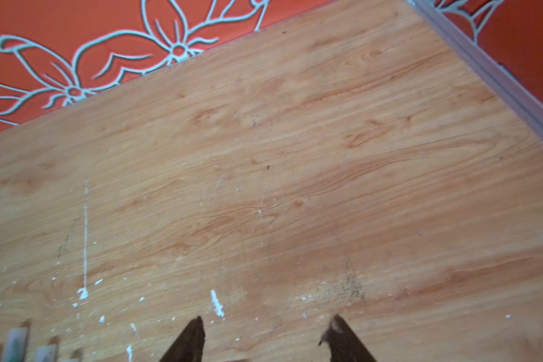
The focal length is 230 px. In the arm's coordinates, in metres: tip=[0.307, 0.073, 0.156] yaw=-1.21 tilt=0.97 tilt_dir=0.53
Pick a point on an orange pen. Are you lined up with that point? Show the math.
Orange pen: at (45, 357)
Where the gripper would land if lowered straight down: (300, 327)
Error right in the picture ≈ -0.278 m
Error up in the picture ≈ -0.026 m
Picture right, in the arm's axes = (cos(yaw), sin(yaw)) = (cos(-1.21), sin(-1.21)) = (0.353, -0.936)
Picture up, in the arm's axes = (-sin(yaw), cos(yaw)) = (0.936, 0.353)
Move = error right × picture right + error up × picture up = -0.278 × (0.353, -0.936) + (-0.026) × (0.936, 0.353) = (-0.122, 0.251) m
Goal = tip + move = (0.307, 0.073) + (-0.122, 0.251) = (0.185, 0.324) m
Distance to move = √((-0.122)² + 0.251²) = 0.279 m
Lined up (within 0.02 m)? 0.279 ≥ 0.02, so no
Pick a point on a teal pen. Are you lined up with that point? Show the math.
Teal pen: at (15, 344)
Where the gripper would land if lowered straight down: (300, 327)
Error right in the picture ≈ -0.325 m
Error up in the picture ≈ -0.014 m
Picture right, in the arm's axes = (cos(yaw), sin(yaw)) = (cos(-1.21), sin(-1.21)) = (0.353, -0.936)
Picture up, in the arm's axes = (-sin(yaw), cos(yaw)) = (0.936, 0.353)
Move = error right × picture right + error up × picture up = -0.325 × (0.353, -0.936) + (-0.014) × (0.936, 0.353) = (-0.128, 0.299) m
Goal = tip + move = (0.307, 0.073) + (-0.128, 0.299) = (0.179, 0.372) m
Distance to move = √((-0.128)² + 0.299²) = 0.325 m
Lined up (within 0.02 m)? 0.325 ≥ 0.02, so no
